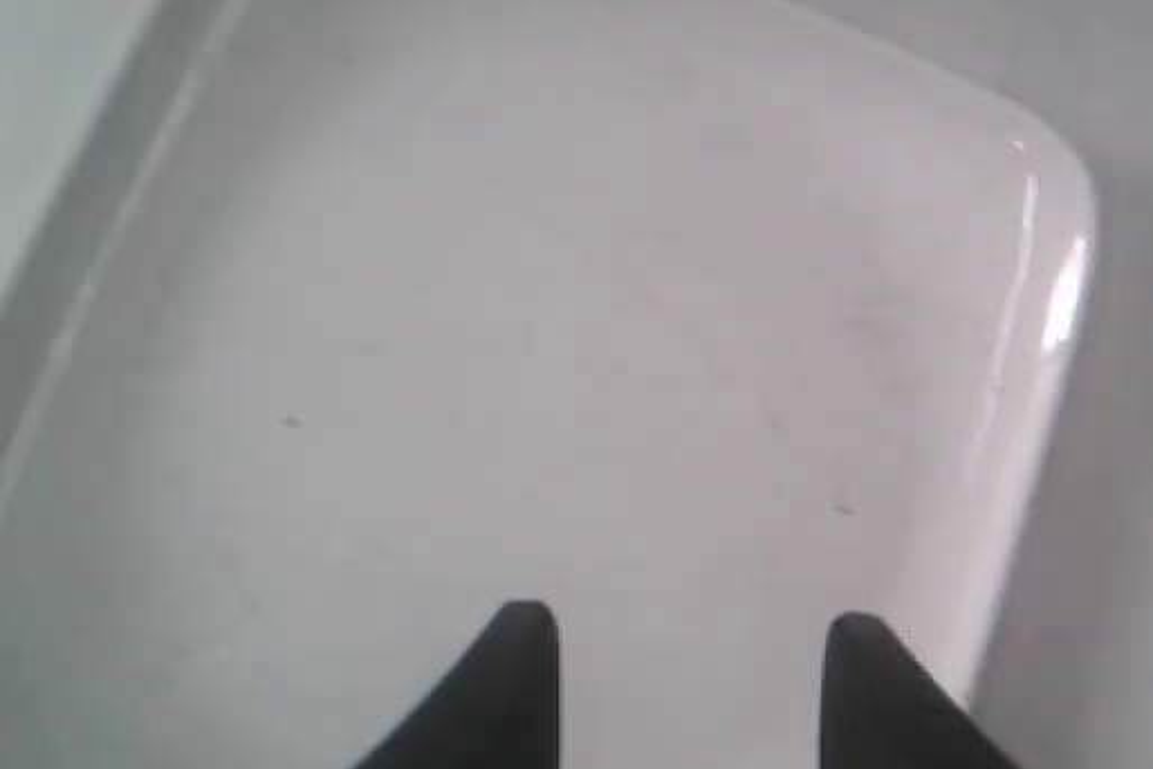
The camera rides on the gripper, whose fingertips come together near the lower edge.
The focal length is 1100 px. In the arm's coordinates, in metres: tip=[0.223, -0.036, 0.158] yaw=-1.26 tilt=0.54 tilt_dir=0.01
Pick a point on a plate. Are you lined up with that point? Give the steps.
Plate: at (561, 301)
Going straight down, the gripper lands at: (585, 677)
Offset right in the image ≈ -0.009 m
Offset up in the image ≈ 0.095 m
Image right, in the arm's axes = (cos(yaw), sin(yaw)) = (cos(-1.26), sin(-1.26)) = (0.306, -0.952)
Image up, in the arm's axes = (-sin(yaw), cos(yaw)) = (0.952, 0.306)
Move = offset right × image right + offset up × image up = -0.009 × (0.306, -0.952) + 0.095 × (0.952, 0.306) = (0.088, 0.038) m
New position = tip + move = (0.223, -0.036) + (0.088, 0.038) = (0.311, 0.002) m
Length of the move = √(0.088² + 0.038²) = 0.096 m
Lined up (within 0.02 m)? 0.096 ≥ 0.02, so no
